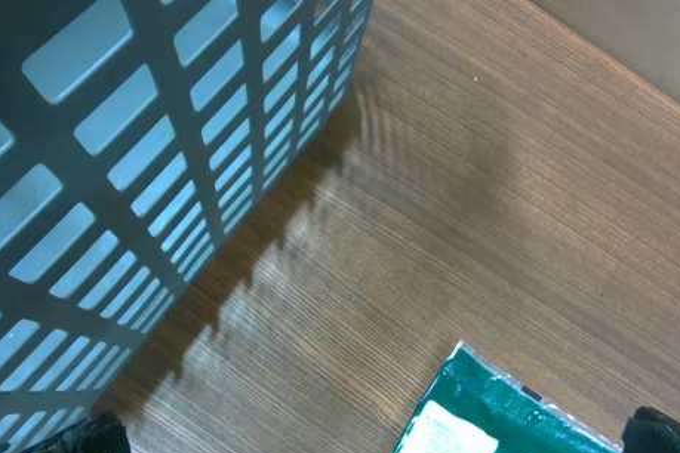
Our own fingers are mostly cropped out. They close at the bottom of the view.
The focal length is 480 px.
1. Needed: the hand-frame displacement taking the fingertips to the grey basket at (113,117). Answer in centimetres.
You'd move 7.1 centimetres left, 5.2 centimetres up and 6.1 centimetres forward.
